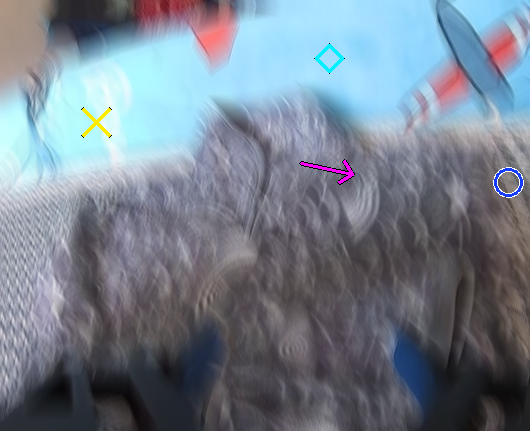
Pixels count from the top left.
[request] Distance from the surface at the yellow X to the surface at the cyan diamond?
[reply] 33.5 cm
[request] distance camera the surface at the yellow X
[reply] 50.1 cm
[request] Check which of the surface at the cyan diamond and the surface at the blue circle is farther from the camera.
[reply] The surface at the cyan diamond
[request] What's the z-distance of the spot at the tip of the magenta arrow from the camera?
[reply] 33.0 cm
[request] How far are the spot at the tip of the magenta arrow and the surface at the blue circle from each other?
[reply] 14.5 cm
